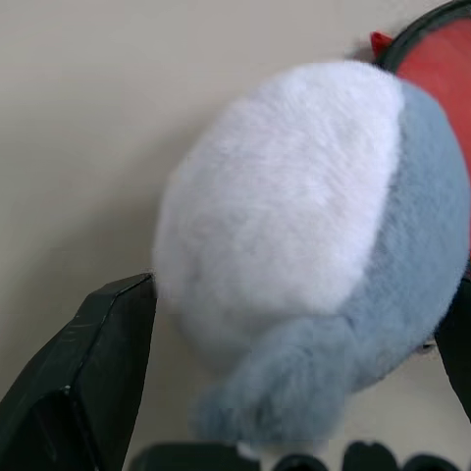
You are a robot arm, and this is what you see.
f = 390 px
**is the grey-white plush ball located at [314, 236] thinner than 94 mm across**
yes

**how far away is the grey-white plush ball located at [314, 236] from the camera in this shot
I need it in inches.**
The camera is separated from the grey-white plush ball located at [314, 236] by 2.6 in.

